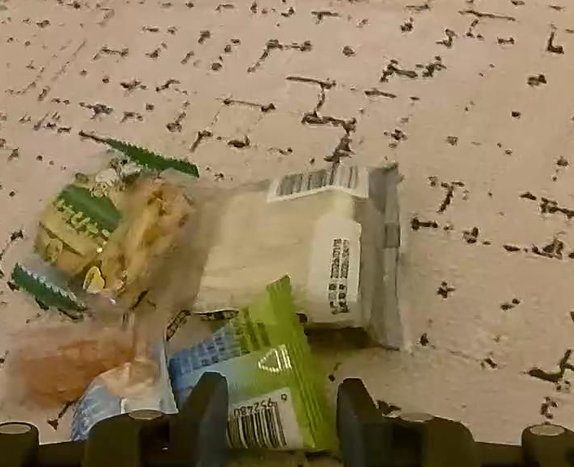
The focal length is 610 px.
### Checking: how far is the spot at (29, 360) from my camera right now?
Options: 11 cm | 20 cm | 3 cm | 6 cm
20 cm

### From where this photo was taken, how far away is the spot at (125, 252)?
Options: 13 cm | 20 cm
20 cm

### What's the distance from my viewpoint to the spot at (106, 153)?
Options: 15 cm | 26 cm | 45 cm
26 cm

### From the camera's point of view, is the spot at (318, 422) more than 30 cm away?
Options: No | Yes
No

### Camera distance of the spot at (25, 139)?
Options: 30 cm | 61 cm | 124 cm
30 cm

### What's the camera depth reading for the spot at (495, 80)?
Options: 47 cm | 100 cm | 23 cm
23 cm

